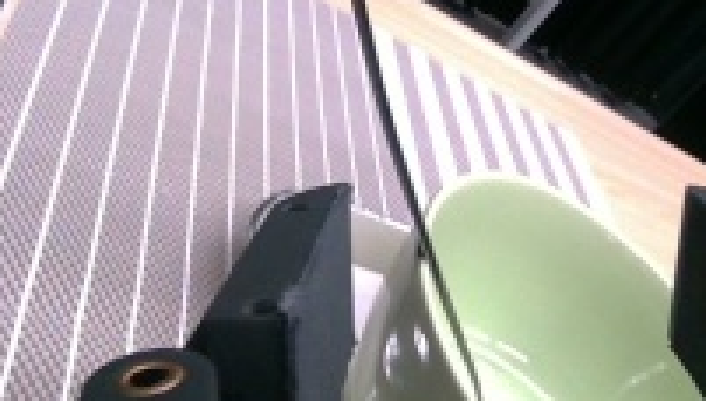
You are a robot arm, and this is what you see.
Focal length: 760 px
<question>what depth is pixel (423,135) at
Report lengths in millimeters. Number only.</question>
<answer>354</answer>
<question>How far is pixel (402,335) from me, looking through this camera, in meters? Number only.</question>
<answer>0.165</answer>
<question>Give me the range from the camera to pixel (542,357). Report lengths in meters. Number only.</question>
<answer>0.242</answer>
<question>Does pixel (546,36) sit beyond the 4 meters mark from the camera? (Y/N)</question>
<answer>N</answer>
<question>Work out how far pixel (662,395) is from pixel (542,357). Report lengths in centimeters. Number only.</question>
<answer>3.9</answer>
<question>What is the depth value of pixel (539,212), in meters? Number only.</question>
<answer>0.226</answer>
